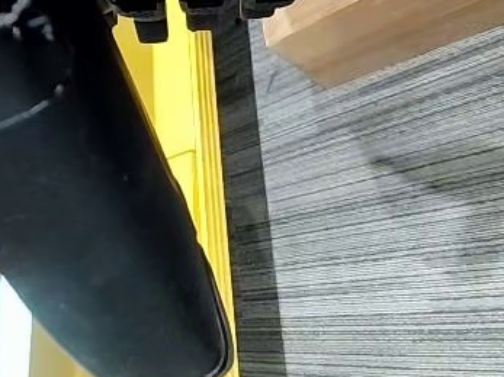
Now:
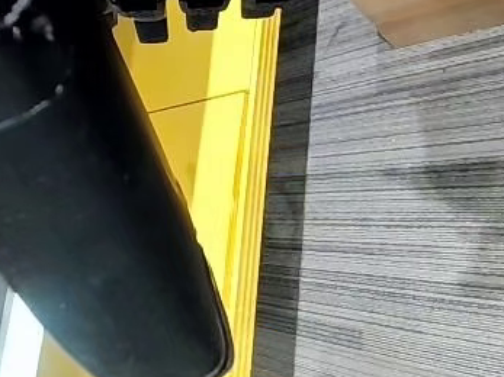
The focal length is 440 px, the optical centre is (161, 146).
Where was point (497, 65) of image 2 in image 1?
[422, 93]
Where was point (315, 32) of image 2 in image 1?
[253, 82]
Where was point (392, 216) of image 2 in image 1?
[358, 251]
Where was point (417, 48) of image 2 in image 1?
[347, 87]
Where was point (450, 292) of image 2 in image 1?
[428, 322]
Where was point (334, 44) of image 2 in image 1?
[272, 91]
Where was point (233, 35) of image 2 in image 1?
[172, 95]
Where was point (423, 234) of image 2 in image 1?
[390, 266]
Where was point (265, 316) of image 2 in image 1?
out of view
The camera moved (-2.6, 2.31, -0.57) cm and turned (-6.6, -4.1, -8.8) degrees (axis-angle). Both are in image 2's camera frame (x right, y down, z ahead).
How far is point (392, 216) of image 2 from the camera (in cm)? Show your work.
Same point in image 1: (358, 251)
Lens distortion: small
Corrected for the turn = (358, 251) rotated by (6.6, 4.1, 8.8) degrees = (377, 233)
Shift in y = 233 - 216 = 17 px
Pixels from centre = 233 - 146 = 87 px
Depth = (focal length * move down - pixels from centre * move ahead) / shift = (440 * 2.31 - 87 * (-0.57)) / 17 = (1016.4 - (-49.59)) / 17 = 1065.99 / 17 = 62.7 cm
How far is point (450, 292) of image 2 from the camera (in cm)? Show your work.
Same point in image 1: (428, 322)
Lens distortion: small
Corrected for the turn = (428, 322) rotated by (6.6, 4.1, 8.8) degrees = (433, 312)
Shift in y = 312 - 292 = 20 px
Pixels from centre = 312 - 146 = 166 px
Depth = (focal length * move down - pixels from centre * move ahead) / shift = (440 * 2.31 - 166 * (-0.57)) / 20 = (1016.4 - (-94.62)) / 20 = 1111.02 / 20 = 55.6 cm
